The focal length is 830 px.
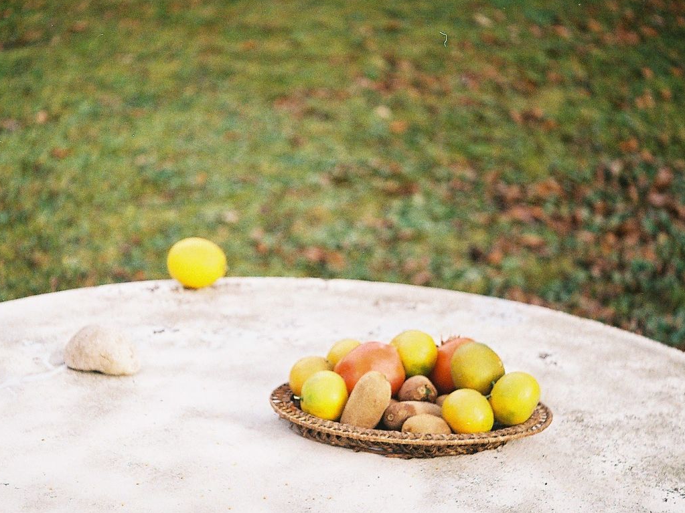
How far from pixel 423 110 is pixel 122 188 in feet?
8.29

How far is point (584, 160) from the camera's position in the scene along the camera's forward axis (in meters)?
6.25

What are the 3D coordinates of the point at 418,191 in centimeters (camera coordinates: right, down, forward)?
(55, -47, 604)

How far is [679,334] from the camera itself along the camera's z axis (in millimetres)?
4907

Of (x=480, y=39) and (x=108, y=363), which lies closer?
(x=108, y=363)

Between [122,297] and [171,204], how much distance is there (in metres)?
2.74

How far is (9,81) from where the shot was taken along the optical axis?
6.84 meters

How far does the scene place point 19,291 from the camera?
196 inches

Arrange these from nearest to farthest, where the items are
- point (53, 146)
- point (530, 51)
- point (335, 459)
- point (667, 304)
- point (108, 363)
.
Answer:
point (335, 459) < point (108, 363) < point (667, 304) < point (53, 146) < point (530, 51)

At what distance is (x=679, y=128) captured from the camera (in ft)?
21.8

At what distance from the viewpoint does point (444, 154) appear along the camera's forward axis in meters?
6.38

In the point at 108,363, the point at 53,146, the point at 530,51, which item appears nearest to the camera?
the point at 108,363

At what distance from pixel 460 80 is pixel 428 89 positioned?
31 cm

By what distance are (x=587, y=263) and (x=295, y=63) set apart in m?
3.32

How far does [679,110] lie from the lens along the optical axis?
6870 mm

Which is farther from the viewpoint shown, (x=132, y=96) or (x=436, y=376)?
(x=132, y=96)

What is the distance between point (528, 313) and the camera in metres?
3.14

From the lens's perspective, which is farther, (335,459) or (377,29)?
(377,29)

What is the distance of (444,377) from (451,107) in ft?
16.3

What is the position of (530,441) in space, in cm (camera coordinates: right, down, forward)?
(48, 47, 212)

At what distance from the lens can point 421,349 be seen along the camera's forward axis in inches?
85.9

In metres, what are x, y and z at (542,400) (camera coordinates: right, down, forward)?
(0.57, 0.41, 2.39)

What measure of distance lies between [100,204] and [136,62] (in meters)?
2.06
